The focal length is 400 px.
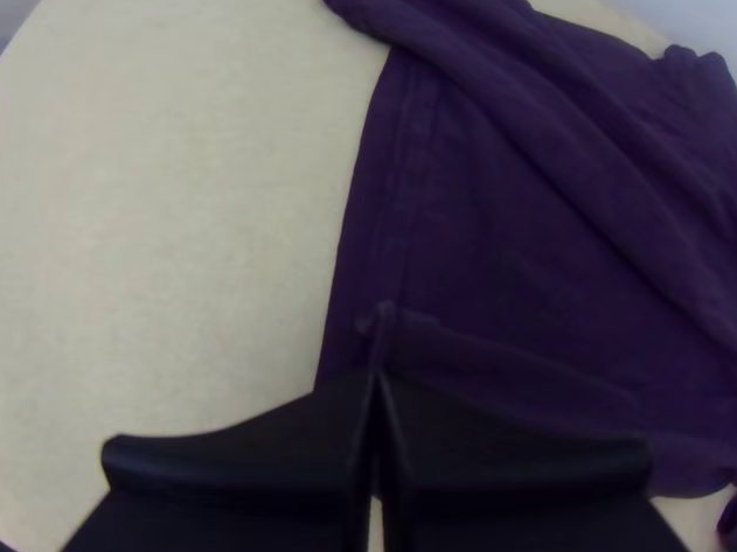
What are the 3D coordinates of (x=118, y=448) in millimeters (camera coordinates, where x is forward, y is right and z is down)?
(40, -31, 21)

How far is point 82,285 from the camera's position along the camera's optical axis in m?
0.18

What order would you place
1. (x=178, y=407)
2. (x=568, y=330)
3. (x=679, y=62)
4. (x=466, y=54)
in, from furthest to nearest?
1. (x=679, y=62)
2. (x=466, y=54)
3. (x=568, y=330)
4. (x=178, y=407)

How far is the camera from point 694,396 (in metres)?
0.20

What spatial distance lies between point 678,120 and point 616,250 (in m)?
0.19

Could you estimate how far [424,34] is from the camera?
0.748 ft

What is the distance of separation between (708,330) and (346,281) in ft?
0.80

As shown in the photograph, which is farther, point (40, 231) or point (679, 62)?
point (679, 62)

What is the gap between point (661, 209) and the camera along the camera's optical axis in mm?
212

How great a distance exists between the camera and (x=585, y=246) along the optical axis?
0.691 feet

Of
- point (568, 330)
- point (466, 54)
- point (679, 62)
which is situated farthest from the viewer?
point (679, 62)

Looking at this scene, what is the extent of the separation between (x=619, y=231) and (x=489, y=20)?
0.17 meters

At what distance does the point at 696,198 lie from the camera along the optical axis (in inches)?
9.02

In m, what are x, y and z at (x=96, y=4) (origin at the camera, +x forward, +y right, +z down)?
(0.229, -0.237, -0.235)

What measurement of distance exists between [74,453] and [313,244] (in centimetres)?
17.3

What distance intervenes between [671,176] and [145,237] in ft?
1.14

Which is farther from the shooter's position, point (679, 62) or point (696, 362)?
point (679, 62)

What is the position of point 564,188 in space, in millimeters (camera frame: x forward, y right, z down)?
(217, 117, -52)

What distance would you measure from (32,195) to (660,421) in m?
0.42

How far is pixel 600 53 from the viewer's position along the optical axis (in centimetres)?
27.2

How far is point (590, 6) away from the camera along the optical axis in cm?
30.8

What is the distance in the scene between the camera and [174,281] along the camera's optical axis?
18.5 cm
